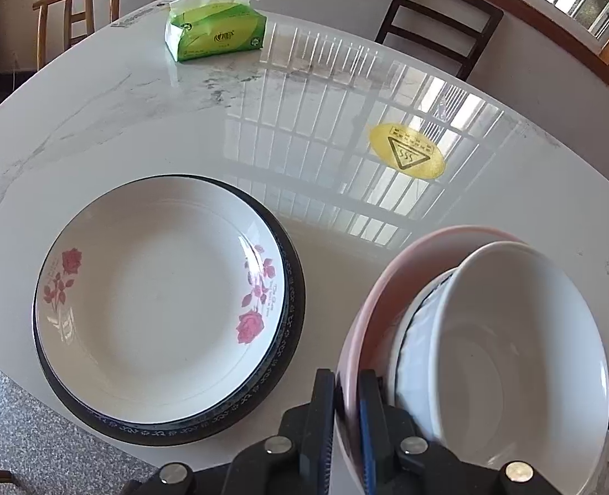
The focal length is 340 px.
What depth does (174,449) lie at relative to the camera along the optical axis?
0.571 feet

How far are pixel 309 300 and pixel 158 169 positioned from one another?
18.7 centimetres

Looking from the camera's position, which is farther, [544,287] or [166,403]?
[166,403]

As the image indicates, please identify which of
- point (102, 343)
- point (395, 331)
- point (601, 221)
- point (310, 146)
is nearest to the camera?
point (395, 331)

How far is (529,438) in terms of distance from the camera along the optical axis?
123 mm

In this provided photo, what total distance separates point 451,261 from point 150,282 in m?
0.189

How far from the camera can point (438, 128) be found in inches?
16.68

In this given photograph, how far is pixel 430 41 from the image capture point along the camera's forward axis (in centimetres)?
92.6

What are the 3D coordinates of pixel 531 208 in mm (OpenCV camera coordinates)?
(299, -61, 380)

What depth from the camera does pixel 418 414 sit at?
87 millimetres

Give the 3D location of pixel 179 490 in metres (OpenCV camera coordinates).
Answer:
(-0.030, 0.052, 0.057)

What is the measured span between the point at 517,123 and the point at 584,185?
0.181 meters

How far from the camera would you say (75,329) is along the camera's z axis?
0.598 feet

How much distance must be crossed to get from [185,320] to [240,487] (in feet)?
0.535

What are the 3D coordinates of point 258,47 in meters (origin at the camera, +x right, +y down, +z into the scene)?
(-0.077, -0.301, 0.447)

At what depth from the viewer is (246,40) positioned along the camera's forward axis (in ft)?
1.388

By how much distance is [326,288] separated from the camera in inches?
10.08

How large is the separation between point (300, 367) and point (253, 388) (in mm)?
47

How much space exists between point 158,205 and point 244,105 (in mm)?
189

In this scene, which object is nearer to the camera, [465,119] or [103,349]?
[103,349]

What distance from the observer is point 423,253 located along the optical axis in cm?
13.3

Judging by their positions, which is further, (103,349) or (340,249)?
(340,249)

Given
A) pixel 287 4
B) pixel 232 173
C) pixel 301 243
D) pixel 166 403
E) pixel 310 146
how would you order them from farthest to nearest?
pixel 287 4 > pixel 310 146 > pixel 232 173 > pixel 301 243 > pixel 166 403
